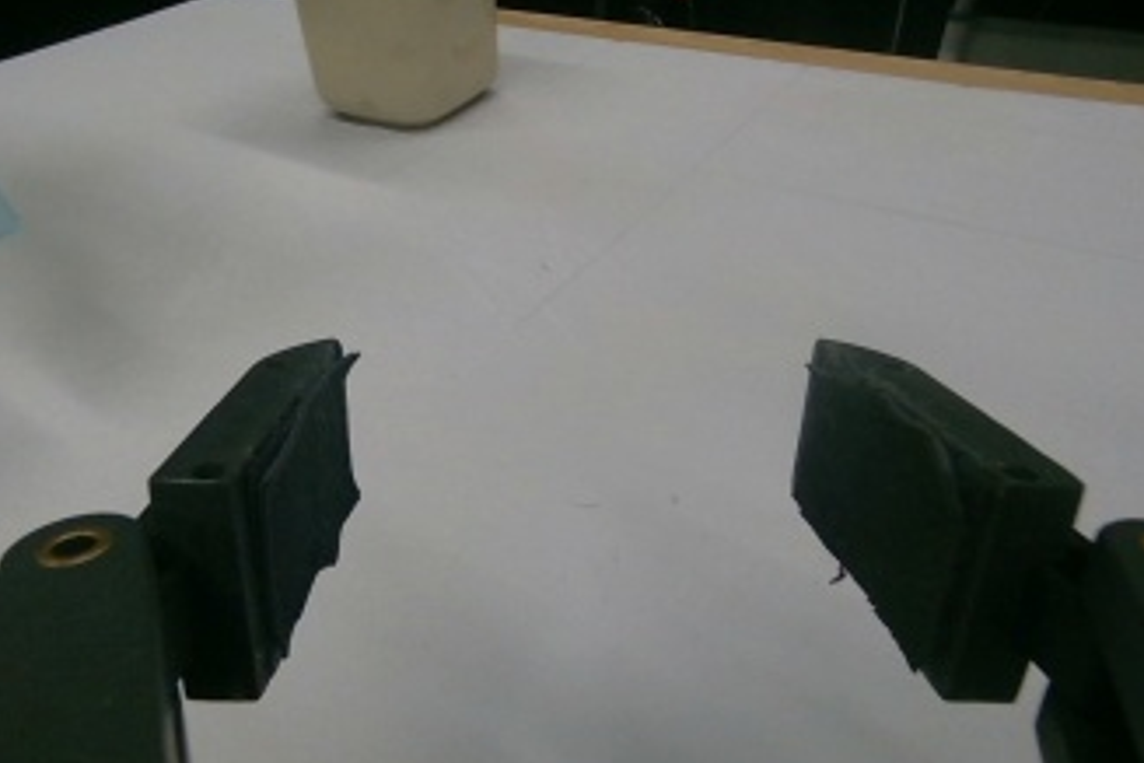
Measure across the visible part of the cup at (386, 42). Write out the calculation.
True size ≈ 9.4 cm
Edges: (306, 42), (495, 42)
Apparent size = 495 − 306 = 189 px
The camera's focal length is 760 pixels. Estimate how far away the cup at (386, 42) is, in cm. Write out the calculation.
Distance = focal length × true size ÷ apparent size = 760 × 9.4 ÷ 189 = 37.8 cm
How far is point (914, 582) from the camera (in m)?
0.080
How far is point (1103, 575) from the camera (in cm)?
6.4
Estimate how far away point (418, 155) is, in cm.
35.7
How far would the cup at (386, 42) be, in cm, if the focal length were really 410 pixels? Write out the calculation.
Distance = focal length × true size ÷ apparent size = 410 × 9.4 ÷ 189 = 20.4 cm
